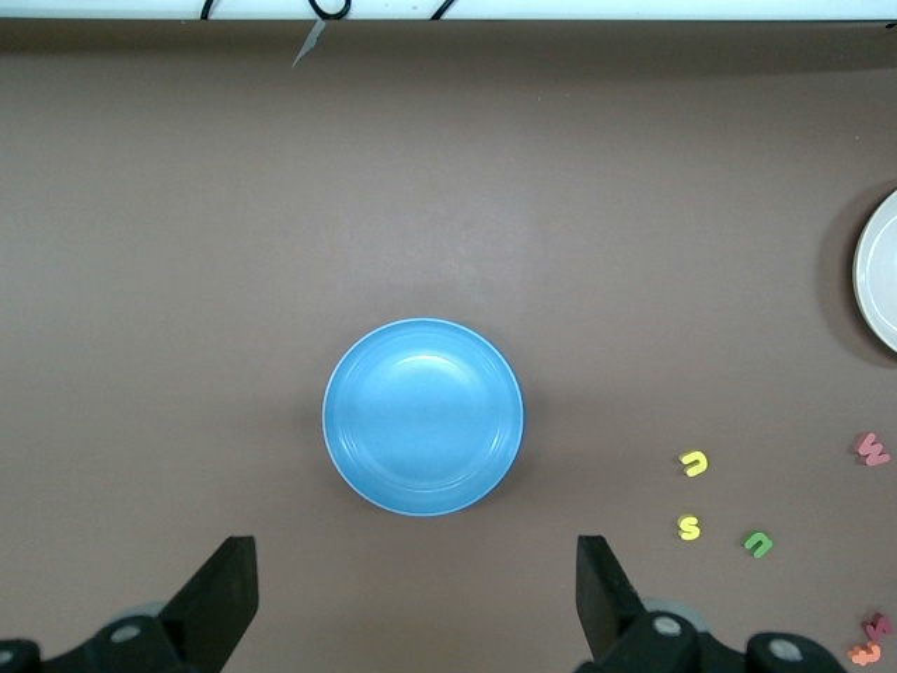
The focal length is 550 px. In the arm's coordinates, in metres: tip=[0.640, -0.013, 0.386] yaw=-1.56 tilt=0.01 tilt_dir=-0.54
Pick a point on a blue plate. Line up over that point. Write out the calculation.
Blue plate: at (422, 398)
Going straight down, the gripper lands at: (441, 372)
Offset right in the picture ~ -0.020 m
Offset up in the picture ~ -0.027 m
Picture right, in the arm's axes = (cos(yaw), sin(yaw)) = (cos(-1.56), sin(-1.56)) = (0.011, -1.000)
Picture up, in the arm's axes = (-sin(yaw), cos(yaw)) = (1.000, 0.011)
Move = offset right * picture right + offset up * picture up = -0.020 * (0.011, -1.000) + (-0.027) * (1.000, 0.011) = (-0.027, 0.020) m
Target = tip + move = (0.640, -0.013) + (-0.027, 0.020) = (0.613, 0.007) m
Length of the move = sqrt((-0.027)**2 + 0.020**2) = 0.034 m
Lined up already (within 0.02 m)? 0.034 >= 0.02, so no
